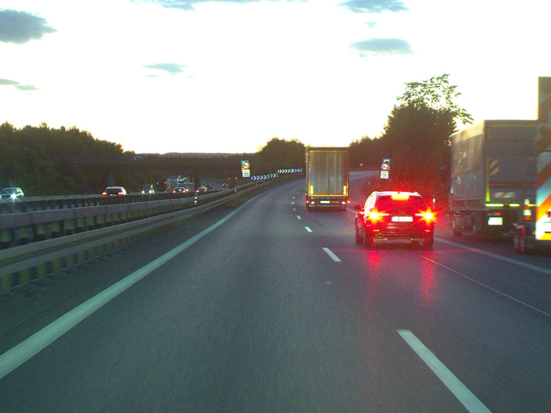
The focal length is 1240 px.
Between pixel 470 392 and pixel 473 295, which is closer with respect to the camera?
pixel 470 392

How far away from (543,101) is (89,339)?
677 inches

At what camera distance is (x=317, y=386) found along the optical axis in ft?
31.4

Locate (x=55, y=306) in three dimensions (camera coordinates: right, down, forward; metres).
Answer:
(-2.75, 1.24, 15.46)

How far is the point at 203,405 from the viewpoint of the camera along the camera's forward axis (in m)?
8.69

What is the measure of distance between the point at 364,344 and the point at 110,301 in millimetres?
5194

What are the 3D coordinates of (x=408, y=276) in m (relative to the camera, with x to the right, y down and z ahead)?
(2.26, 1.18, 21.03)

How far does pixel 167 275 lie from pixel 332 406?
1268cm

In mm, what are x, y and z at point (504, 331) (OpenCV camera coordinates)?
(2466, 1332, 13303)

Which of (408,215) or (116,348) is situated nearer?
(116,348)

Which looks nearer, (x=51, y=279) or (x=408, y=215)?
(x=51, y=279)

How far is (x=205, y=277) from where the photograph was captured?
806 inches

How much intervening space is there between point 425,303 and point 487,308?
35.2 inches

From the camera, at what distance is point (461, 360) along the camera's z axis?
10.9 metres

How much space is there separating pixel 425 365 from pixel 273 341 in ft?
6.91

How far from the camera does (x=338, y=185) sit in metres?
75.9

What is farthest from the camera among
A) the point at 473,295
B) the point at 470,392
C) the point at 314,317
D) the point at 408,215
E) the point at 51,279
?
the point at 408,215

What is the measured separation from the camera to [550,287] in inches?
753

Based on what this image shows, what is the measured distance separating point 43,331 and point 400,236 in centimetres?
1799

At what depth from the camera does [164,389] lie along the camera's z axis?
9339 millimetres

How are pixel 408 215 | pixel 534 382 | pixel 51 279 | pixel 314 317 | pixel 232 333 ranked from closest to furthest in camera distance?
pixel 534 382 → pixel 232 333 → pixel 314 317 → pixel 51 279 → pixel 408 215

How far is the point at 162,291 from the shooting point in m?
17.7

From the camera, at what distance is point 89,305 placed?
51.1 feet
